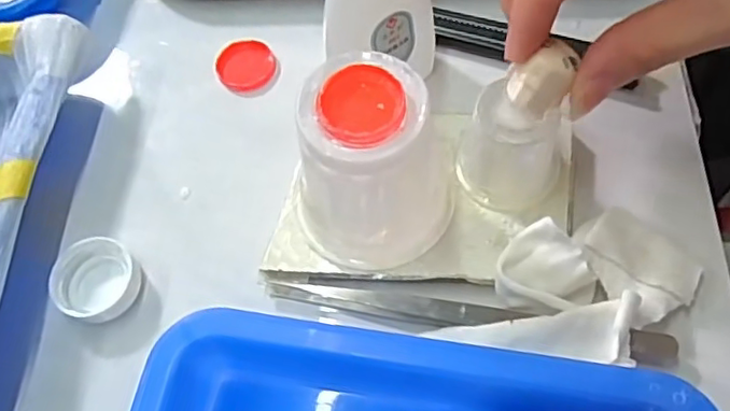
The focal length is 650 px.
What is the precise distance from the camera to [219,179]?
0.264 m

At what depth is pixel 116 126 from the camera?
0.281m

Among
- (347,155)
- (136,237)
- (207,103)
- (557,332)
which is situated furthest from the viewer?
(207,103)

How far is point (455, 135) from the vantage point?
0.833 feet

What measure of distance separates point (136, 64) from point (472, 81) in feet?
0.497

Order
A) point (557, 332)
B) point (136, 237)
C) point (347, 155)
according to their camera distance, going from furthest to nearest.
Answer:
point (136, 237) → point (557, 332) → point (347, 155)

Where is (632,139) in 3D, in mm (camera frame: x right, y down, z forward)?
(107, -27, 260)

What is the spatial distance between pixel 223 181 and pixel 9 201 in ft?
0.253

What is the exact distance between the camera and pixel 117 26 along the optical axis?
30.6cm

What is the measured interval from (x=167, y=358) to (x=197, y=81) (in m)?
0.133

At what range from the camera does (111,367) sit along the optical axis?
0.233m

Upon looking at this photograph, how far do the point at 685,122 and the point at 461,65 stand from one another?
0.093 m

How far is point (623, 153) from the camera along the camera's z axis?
10.14 inches

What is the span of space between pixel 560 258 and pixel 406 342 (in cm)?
6.0

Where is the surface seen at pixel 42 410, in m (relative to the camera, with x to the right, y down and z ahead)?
(-0.113, 0.072, 0.227)

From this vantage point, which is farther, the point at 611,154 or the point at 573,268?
the point at 611,154

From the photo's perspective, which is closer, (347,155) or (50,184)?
(347,155)

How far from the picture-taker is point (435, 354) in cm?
19.9

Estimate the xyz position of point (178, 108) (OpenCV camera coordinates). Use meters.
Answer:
(-0.081, -0.042, 0.282)

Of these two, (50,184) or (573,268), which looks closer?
(573,268)

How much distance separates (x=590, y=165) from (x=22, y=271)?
22.4cm

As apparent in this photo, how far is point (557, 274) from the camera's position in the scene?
0.715 ft

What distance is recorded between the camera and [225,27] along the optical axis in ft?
0.986
